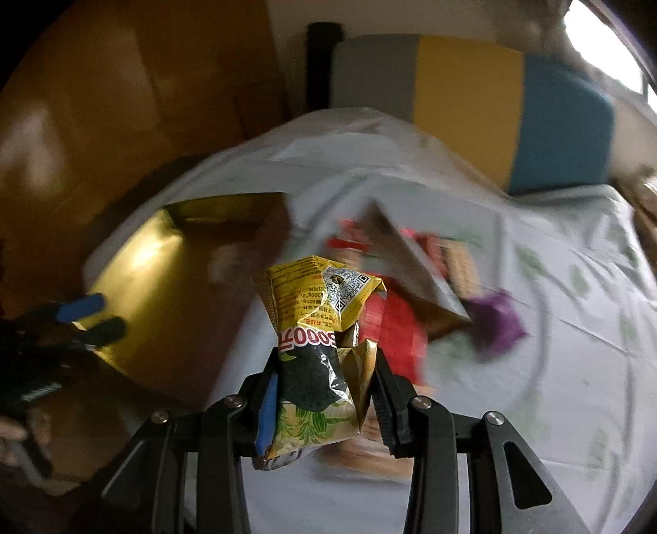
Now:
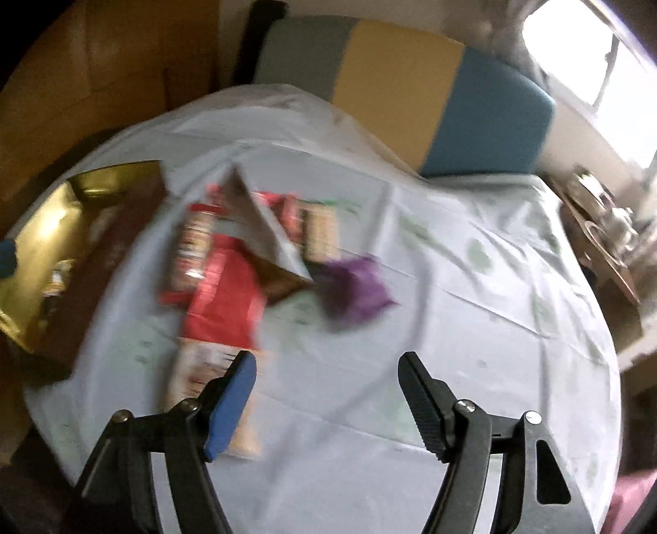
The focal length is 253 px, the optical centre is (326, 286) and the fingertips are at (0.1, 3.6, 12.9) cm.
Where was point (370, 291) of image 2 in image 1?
[509, 325]
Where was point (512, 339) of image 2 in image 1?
[607, 359]
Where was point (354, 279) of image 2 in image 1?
[498, 315]
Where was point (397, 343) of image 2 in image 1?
[529, 370]
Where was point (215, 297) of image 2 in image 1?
[380, 336]
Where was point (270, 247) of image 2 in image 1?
[427, 287]
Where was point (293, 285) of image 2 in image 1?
[452, 323]
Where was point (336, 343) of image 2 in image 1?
[484, 373]
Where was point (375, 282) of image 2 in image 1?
[511, 316]
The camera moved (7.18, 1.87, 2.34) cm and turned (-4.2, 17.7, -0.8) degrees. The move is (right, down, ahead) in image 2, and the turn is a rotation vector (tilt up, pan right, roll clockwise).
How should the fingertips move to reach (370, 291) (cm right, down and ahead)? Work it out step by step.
Same point in image 1: (509, 325)
Lens distortion: too large to triangulate
Depth by eye ≈ 21.6 cm
Right of the camera = (x − centre x) × depth / focal length = (370 − 326) × 21.6 / 253 = 3.8 cm
Down from the camera = (y − centre y) × depth / focal length = (291 − 286) × 21.6 / 253 = 0.4 cm
Offset = (right, down, depth) − fingertips = (3.8, 0.4, 21.6) − (0.1, 3.6, 12.9) = (3.7, -3.2, 8.7) cm
If I closed now, would that point be between the fingertips? no
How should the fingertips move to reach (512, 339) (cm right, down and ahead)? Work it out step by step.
Same point in image 1: (607, 359)
Lens distortion: too large to triangulate
Depth by eye ≈ 23.3 cm
Right of the camera ≈ 21.9 cm
Down from the camera ≈ 6.2 cm
Offset = (right, down, depth) − fingertips = (21.9, 6.2, 23.3) − (0.1, 3.6, 12.9) = (21.8, 2.6, 10.4) cm
If I closed now, would that point be between the fingertips? no
